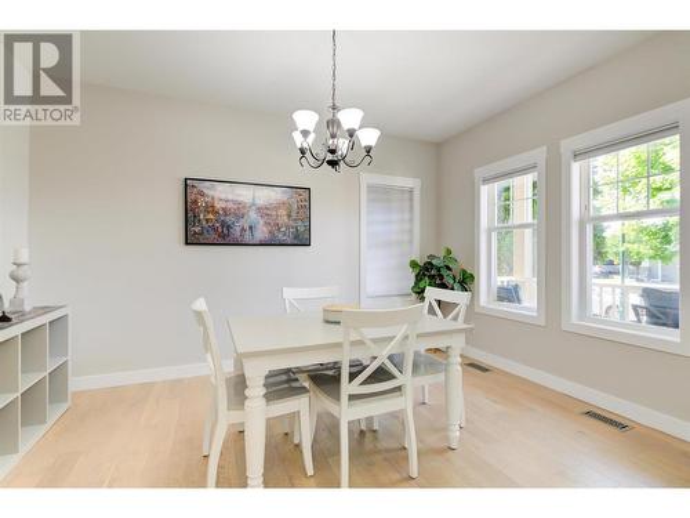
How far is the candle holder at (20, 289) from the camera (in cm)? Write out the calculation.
Edge pixels: (19, 260), (19, 312)
Actual size ≈ 34.4 cm
Apparent size = 312 − 260 = 52 px
Focal length ≈ 330 px
Depth = focal length × actual size ÷ apparent size = 330 × 34.4 ÷ 52 = 218.3 cm
